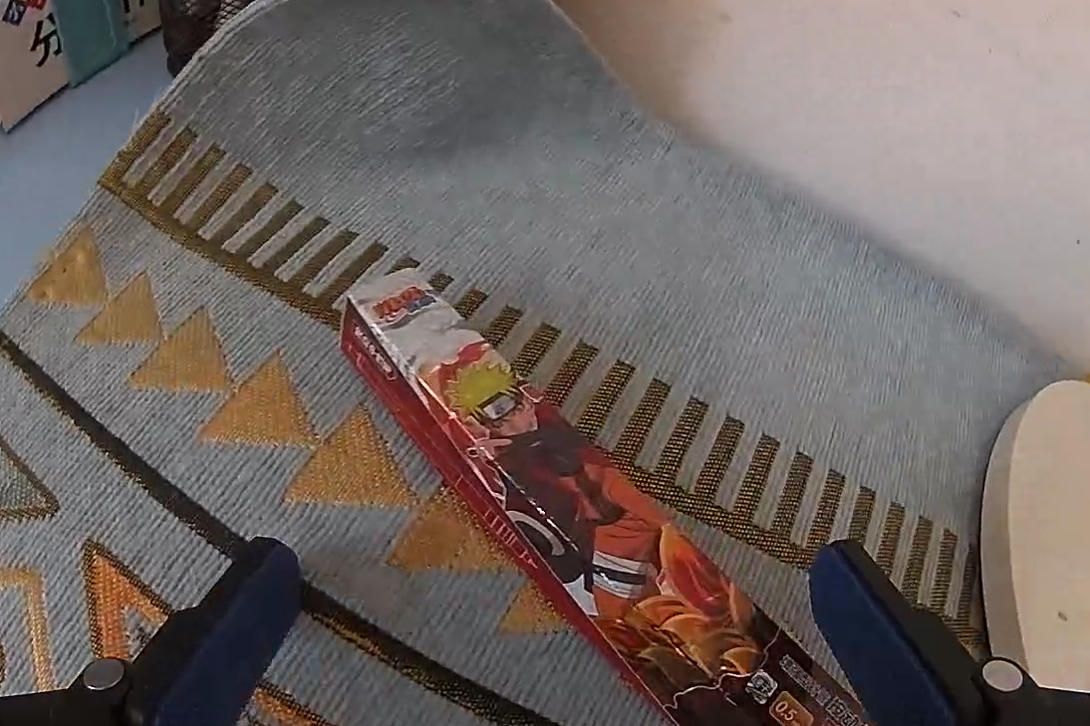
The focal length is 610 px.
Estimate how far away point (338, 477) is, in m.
0.127
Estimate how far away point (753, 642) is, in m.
0.106
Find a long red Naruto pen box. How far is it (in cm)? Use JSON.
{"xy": [606, 554], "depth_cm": 11.1}
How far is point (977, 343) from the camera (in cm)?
19.0
